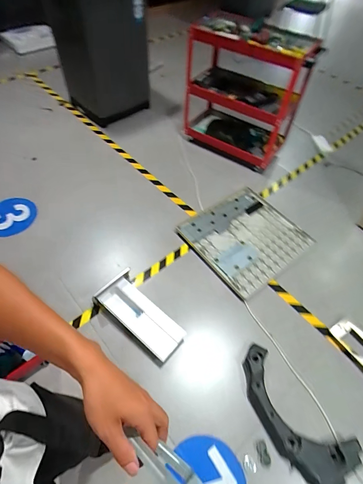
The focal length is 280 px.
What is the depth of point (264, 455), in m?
1.04
